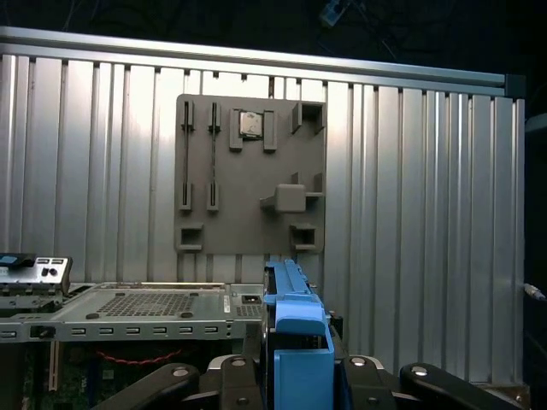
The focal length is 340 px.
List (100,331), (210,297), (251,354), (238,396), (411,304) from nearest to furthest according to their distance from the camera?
(238,396) < (251,354) < (100,331) < (210,297) < (411,304)

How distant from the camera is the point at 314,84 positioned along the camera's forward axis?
496mm

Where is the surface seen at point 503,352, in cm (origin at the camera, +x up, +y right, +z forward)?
(-22.6, 36.4, 52.8)

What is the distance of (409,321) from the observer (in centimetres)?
50.7

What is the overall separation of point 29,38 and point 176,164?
9.84 inches

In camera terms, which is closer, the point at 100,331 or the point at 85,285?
the point at 100,331

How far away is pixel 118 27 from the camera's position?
4.079 ft

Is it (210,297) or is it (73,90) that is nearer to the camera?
(210,297)

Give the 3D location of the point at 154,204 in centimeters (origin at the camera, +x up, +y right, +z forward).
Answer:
(0.7, -16.2, 45.9)

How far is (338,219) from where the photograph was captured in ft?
1.63

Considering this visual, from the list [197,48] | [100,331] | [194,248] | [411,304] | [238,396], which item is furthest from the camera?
[411,304]

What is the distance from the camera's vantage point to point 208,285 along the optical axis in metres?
0.44

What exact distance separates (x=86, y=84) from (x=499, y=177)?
2.064 feet

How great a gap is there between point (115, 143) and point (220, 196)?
15.7 centimetres

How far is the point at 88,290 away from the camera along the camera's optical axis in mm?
388

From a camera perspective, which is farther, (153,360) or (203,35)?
(203,35)

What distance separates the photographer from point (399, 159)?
0.51 meters

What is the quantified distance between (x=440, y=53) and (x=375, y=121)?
3.933ft

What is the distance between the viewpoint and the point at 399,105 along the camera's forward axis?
51.6 centimetres

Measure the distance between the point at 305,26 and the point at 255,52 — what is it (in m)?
1.01

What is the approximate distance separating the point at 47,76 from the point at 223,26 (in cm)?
100.9

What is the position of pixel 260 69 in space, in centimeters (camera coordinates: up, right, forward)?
(20.1, -1.9, 48.3)

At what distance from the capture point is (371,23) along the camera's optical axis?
138.6 cm
